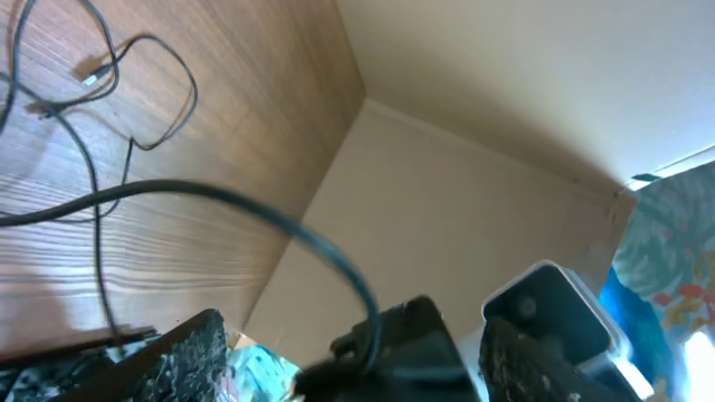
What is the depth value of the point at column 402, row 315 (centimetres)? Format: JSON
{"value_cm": 18.3}
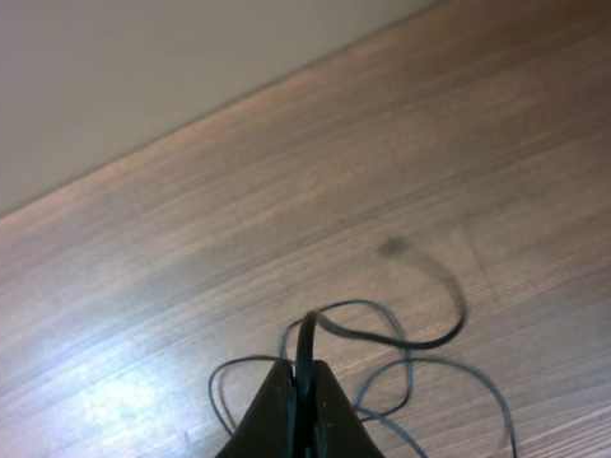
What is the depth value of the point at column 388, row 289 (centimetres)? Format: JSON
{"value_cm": 46.4}
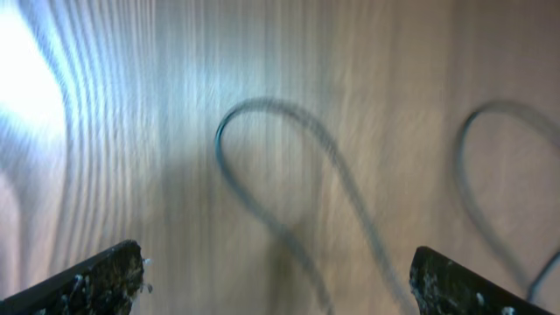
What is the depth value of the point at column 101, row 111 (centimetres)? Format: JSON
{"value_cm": 17.9}
